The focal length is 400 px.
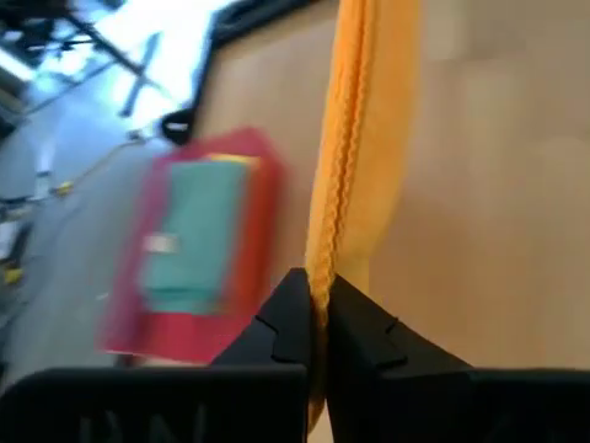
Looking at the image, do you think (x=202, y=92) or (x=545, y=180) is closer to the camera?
(x=545, y=180)

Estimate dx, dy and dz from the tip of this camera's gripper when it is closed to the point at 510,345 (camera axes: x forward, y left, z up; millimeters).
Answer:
(176, -148, -67)

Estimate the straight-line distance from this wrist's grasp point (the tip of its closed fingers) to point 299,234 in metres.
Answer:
0.316

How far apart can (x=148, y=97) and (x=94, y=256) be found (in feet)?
3.795

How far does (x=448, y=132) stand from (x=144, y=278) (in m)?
0.329

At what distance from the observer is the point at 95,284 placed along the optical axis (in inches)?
86.73

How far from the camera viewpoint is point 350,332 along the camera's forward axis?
0.234 feet

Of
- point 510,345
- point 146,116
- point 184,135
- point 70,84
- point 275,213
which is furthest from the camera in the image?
point 70,84

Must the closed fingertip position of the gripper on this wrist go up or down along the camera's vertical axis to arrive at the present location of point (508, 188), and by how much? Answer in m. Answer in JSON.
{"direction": "up", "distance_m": 0.046}

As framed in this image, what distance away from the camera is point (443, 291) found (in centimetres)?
32.5

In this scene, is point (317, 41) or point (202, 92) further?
point (202, 92)

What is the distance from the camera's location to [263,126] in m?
0.529

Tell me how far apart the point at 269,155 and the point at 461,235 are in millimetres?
213

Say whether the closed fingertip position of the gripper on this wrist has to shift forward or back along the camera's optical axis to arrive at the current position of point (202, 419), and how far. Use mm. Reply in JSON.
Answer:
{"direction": "back", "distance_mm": 75}

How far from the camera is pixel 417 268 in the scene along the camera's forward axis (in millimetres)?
344

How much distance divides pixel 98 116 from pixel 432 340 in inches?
131.42

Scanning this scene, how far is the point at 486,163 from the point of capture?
348mm

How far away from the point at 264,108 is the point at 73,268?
233.9 cm

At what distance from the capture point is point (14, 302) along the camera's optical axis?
8.684 ft

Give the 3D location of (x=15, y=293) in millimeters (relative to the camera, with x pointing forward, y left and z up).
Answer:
(2684, 1979, -509)

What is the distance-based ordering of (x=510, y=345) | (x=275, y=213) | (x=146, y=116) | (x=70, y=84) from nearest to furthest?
(x=510, y=345)
(x=275, y=213)
(x=146, y=116)
(x=70, y=84)

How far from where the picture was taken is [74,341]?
2.104 metres

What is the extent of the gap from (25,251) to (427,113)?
3.286 metres

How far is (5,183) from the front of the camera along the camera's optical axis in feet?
11.857

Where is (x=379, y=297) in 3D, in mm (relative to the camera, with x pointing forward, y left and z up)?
(352, -73, -66)

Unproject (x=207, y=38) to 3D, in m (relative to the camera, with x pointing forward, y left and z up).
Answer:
(0.670, 0.150, 0.311)

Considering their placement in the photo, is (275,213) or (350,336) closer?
(350,336)
